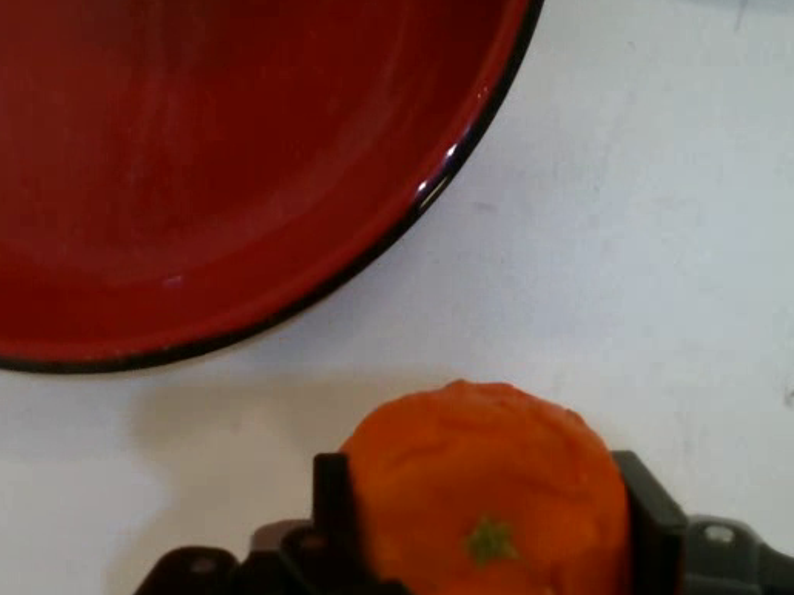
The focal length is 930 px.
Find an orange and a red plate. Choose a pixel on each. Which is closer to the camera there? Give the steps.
Orange: at (489, 531), depth ≈ 15.0 cm
Red plate: at (121, 153), depth ≈ 27.8 cm
Comparison: 15.0 < 27.8
Closer: orange
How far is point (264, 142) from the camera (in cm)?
27.3
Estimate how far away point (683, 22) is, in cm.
26.0
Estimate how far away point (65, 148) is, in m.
0.28
